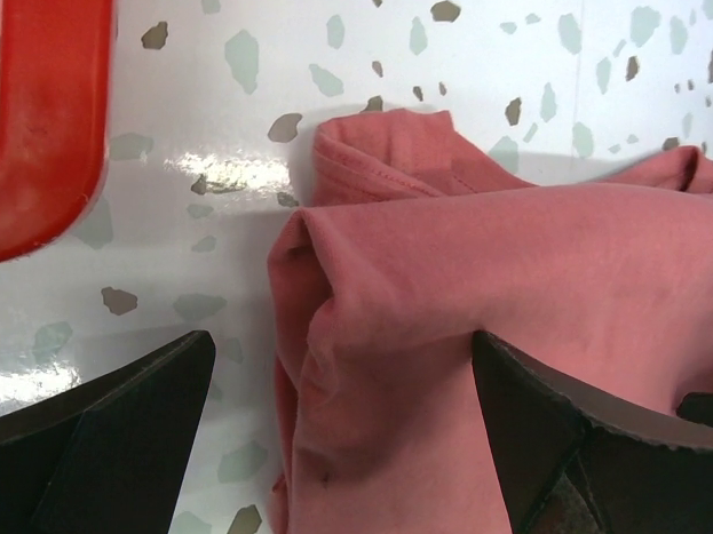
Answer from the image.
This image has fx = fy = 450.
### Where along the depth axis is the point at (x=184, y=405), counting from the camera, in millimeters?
Roughly 125 mm.

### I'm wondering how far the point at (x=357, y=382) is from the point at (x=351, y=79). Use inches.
Best guess: 4.4 in.

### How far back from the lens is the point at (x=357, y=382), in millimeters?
I'd say 128 mm.

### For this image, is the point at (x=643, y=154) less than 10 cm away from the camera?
no

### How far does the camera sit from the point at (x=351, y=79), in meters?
Maybe 0.167 m.

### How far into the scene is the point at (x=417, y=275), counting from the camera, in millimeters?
Close to 129 mm.

